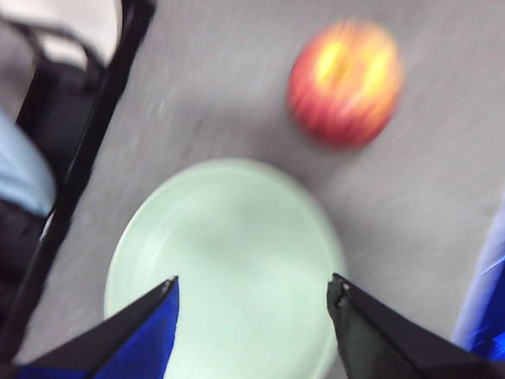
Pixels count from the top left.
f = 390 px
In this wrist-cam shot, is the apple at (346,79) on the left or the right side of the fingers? Right.
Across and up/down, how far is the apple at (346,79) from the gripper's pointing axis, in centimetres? 5.4 cm to the right, 6.1 cm up.
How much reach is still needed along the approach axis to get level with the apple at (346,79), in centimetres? Approx. 13.3 cm.
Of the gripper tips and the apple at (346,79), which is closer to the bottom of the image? The gripper tips.
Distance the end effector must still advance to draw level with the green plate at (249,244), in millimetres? Approx. 175 mm.
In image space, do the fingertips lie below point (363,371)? No.
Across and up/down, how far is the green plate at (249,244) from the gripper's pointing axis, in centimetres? 0.4 cm to the left, 6.8 cm down.
